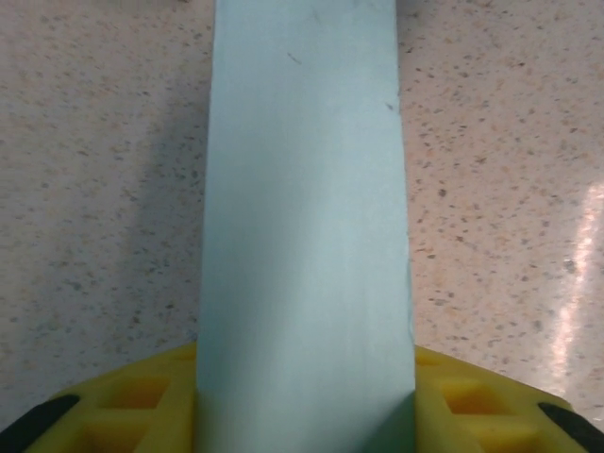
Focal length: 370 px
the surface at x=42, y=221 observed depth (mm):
202
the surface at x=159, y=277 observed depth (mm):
186
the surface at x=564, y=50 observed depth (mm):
178
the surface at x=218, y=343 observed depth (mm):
62
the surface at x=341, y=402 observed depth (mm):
62
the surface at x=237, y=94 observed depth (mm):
73
